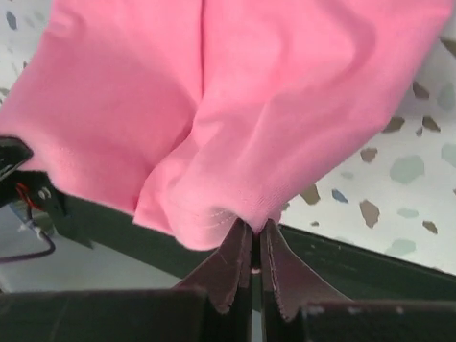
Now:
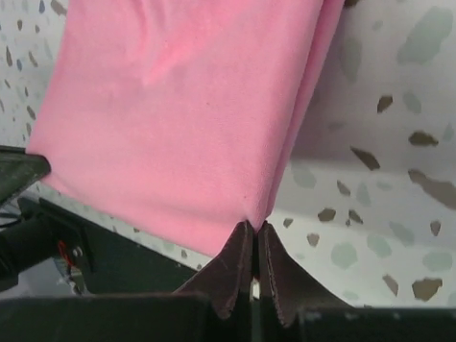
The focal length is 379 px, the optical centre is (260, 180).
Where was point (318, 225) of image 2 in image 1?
[378, 137]
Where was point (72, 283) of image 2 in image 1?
[37, 229]
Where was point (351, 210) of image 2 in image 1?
[427, 117]
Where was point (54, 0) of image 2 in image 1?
out of view
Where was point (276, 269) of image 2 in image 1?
on the gripper
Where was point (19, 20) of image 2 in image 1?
out of view
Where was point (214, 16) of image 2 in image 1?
out of view
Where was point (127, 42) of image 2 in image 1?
out of view
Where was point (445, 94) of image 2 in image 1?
out of view
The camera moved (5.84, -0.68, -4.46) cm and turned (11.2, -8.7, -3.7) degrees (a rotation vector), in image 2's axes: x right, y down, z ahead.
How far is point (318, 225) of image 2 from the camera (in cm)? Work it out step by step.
Match in image 1: (378, 137)
Lens distortion: small
Corrected for the turn = (378, 137) rotated by (-11.2, 8.7, 3.7) degrees = (445, 221)
Parallax in x = 445 - 318 = 127 px
Pixels from centre = 445 - 260 = 185 px
Depth = (focal length * move right - pixels from centre * move ahead) / parallax = (379 * 5.84 - 185 * (-4.46)) / 127 = (2213.36 - (-825.1)) / 127 = 3038.46 / 127 = 23.9 cm
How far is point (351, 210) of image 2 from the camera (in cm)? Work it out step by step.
Match in image 1: (427, 117)
Lens distortion: small
Corrected for the turn = (427, 117) rotated by (-11.2, 8.7, 3.7) degrees = (501, 203)
Parallax in x = 501 - 351 = 150 px
Pixels from centre = 501 - 260 = 241 px
Depth = (focal length * move right - pixels from centre * move ahead) / parallax = (379 * 5.84 - 241 * (-4.46)) / 150 = (2213.36 - (-1074.86)) / 150 = 3288.22 / 150 = 21.9 cm
